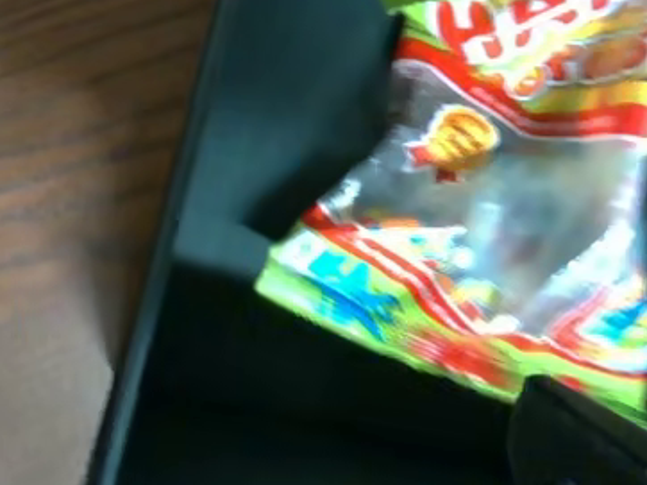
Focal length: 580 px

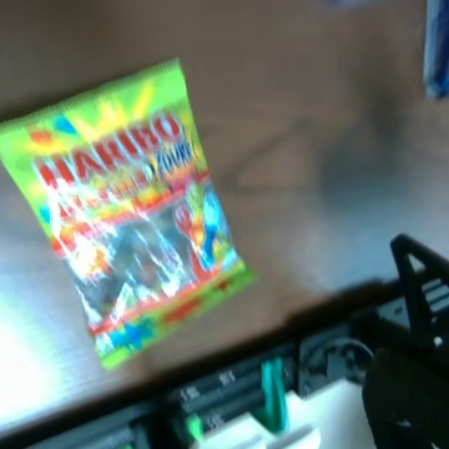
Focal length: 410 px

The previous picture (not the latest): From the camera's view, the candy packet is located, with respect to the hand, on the right.
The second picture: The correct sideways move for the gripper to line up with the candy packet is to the left.
